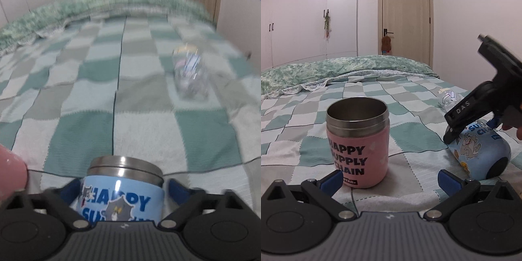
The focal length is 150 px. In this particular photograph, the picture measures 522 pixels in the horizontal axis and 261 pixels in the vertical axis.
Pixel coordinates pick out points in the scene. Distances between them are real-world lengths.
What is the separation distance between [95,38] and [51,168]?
43.8 centimetres

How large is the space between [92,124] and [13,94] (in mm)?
302

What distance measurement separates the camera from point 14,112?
0.262m

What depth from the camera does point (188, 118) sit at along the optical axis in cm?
21.2

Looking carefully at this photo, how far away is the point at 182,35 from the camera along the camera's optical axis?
387 millimetres

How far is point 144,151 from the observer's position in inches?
7.48

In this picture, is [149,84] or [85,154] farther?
[149,84]

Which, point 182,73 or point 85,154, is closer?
point 85,154

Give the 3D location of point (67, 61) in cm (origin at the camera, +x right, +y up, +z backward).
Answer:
(-16.6, 18.9, -34.4)

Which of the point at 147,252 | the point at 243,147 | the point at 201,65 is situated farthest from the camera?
the point at 201,65

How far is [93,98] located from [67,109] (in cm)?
4.9

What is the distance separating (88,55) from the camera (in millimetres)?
353

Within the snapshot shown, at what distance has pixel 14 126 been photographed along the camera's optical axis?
0.238 meters

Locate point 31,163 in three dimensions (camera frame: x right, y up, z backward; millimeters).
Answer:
(-152, -47, -188)

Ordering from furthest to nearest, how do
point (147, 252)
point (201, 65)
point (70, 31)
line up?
point (70, 31) → point (201, 65) → point (147, 252)

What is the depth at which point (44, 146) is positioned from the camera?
0.201m

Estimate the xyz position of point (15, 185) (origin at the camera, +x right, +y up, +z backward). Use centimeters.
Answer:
(-15.8, -7.2, -14.9)

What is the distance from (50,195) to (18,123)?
249mm

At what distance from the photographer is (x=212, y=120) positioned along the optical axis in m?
0.207

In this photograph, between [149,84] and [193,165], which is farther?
[149,84]

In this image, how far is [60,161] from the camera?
185 mm

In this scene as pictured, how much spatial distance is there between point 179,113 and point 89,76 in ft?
0.651

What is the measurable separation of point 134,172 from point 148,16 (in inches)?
28.03
